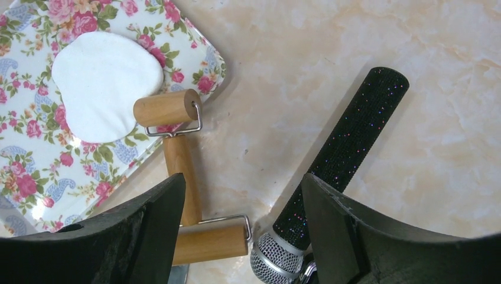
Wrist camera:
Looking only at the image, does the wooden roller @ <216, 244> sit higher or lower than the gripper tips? lower
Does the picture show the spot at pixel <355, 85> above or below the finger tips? above
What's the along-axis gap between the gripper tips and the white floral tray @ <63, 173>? 77 millimetres
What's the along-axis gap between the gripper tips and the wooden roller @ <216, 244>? 7 millimetres
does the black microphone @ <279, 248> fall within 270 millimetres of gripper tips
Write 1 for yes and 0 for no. 1
